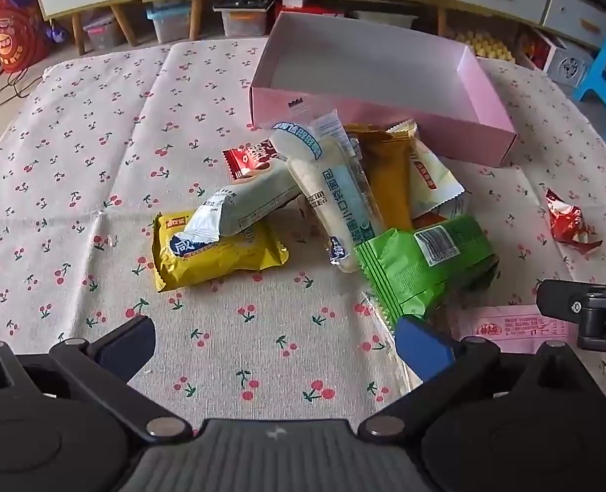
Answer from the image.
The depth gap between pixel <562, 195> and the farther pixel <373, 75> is 8.3cm.
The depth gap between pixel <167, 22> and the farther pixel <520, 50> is 21.2cm.
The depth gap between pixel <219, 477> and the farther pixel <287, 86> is 31.9cm.
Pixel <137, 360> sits 11.2cm from the camera.
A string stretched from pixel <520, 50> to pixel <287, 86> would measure 143.6cm.
